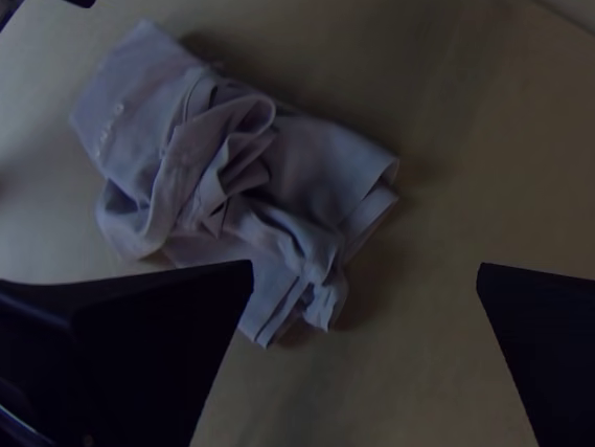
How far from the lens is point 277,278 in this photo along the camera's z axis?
0.295m

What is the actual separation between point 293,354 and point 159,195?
0.553 ft

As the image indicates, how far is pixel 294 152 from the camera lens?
29.6 cm

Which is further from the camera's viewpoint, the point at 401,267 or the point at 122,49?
the point at 122,49

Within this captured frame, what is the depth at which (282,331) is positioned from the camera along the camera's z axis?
0.293 m

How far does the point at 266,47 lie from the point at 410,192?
0.216 m

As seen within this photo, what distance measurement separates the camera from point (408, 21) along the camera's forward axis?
0.331 metres

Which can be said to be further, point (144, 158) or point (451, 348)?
point (144, 158)

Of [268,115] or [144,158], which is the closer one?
[268,115]

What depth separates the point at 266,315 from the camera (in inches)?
11.56

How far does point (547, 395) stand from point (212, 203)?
0.252m

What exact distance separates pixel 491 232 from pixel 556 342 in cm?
24.7

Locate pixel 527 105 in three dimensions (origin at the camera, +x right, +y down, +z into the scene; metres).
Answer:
(0.228, -0.116, 0.293)

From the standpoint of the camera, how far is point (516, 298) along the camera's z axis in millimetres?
78

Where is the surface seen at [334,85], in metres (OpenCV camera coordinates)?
(0.033, -0.134, 0.330)

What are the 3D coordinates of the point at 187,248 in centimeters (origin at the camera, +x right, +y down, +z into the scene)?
(-10.1, 2.4, 32.0)

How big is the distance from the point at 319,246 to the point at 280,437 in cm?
17.8

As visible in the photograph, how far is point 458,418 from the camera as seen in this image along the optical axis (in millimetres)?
257

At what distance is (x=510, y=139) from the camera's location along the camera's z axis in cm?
29.1

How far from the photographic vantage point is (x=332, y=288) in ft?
0.898

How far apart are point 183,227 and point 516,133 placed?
318 millimetres
